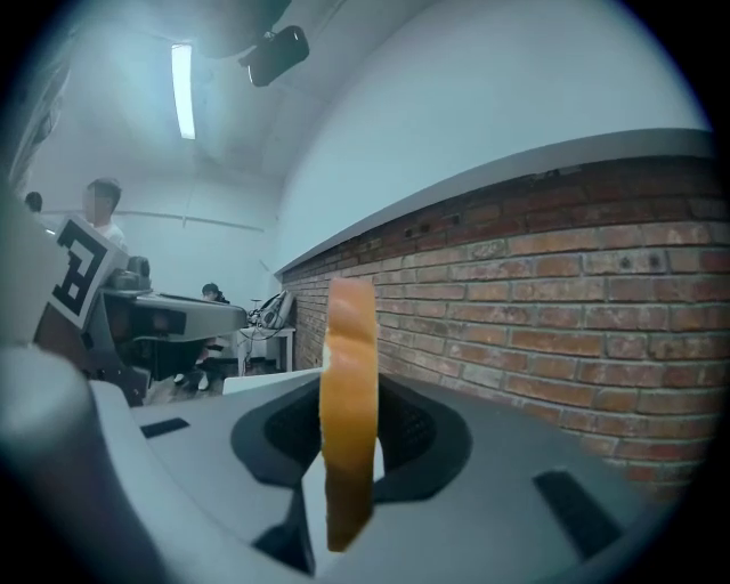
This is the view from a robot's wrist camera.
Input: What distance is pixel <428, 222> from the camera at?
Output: Roughly 56.5 cm.
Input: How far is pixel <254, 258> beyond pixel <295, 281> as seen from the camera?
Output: Roughly 42.7 cm.
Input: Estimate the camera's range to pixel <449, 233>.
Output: Roughly 49.8 cm.
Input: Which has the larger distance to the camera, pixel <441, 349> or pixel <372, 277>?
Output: Pixel <372, 277>.
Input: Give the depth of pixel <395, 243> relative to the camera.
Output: Roughly 69.1 cm.
